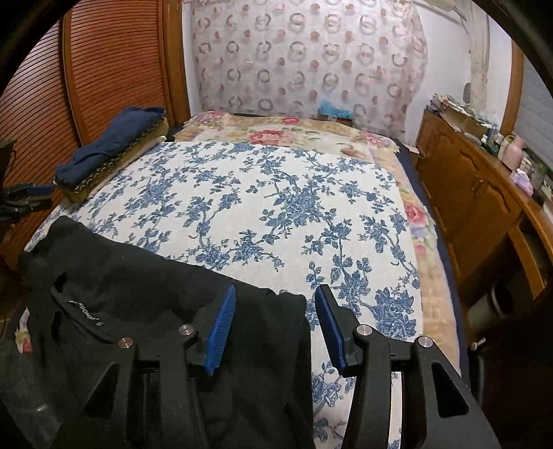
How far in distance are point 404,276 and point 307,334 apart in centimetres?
11.3

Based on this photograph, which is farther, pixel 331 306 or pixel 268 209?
pixel 268 209

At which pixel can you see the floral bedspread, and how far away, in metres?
[277, 207], 0.243 metres

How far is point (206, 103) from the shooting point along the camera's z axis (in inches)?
69.83

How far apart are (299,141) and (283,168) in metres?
0.77

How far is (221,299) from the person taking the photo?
0.332 ft

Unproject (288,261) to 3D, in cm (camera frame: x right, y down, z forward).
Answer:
(1.2, 2.3, 19.5)

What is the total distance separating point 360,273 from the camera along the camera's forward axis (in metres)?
0.18

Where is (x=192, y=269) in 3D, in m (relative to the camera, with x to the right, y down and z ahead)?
(-0.070, 0.029, 0.170)

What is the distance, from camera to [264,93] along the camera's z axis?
161.7 cm

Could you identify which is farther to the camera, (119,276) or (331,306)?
(119,276)

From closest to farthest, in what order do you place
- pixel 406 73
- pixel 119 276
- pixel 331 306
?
1. pixel 331 306
2. pixel 119 276
3. pixel 406 73

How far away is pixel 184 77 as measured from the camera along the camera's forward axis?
145.6 cm

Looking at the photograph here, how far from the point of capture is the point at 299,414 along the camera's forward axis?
99mm

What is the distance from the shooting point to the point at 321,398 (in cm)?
11.5

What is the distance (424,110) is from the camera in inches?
49.53

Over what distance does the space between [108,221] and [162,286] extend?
6.73 inches

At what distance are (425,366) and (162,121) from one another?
56.0cm
